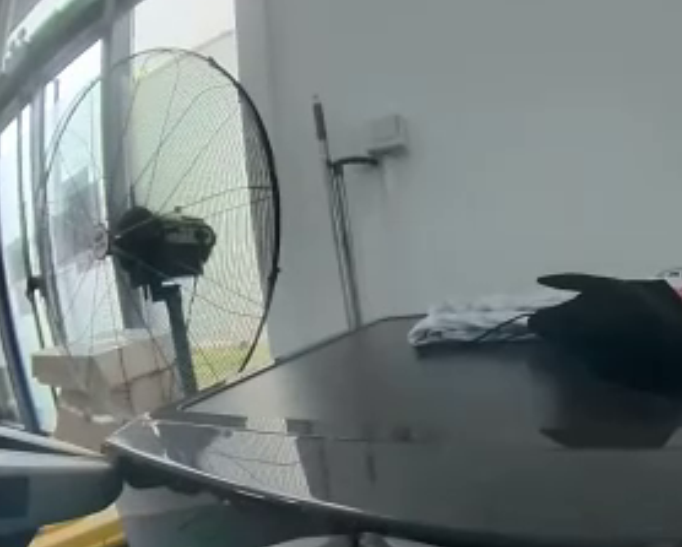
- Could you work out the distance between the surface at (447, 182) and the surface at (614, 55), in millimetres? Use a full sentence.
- The distance separating the surface at (447, 182) and the surface at (614, 55) is roughly 504 millimetres.
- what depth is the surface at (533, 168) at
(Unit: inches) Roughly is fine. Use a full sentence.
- The surface at (533, 168) appears at a camera distance of 30 inches.
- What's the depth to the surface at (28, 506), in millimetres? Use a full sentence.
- The distance from the camera to the surface at (28, 506) is 107 millimetres.
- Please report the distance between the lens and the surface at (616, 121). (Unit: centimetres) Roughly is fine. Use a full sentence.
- The camera sees the surface at (616, 121) at a depth of 70 centimetres.
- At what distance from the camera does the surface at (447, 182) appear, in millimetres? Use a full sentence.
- In camera coordinates, the surface at (447, 182) has a depth of 842 millimetres.
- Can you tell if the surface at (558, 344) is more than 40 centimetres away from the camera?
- No
